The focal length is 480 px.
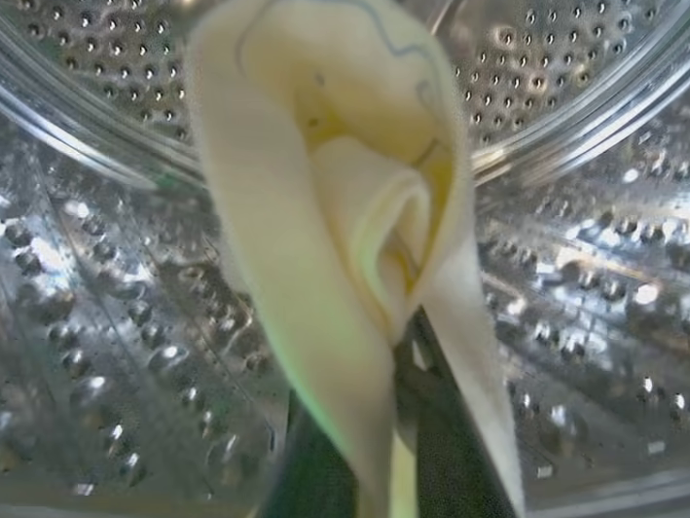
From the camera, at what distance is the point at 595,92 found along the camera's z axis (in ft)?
0.862

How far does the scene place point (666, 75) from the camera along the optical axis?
9.58 inches

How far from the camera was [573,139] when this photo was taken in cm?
27.7

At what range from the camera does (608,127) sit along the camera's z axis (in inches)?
10.38
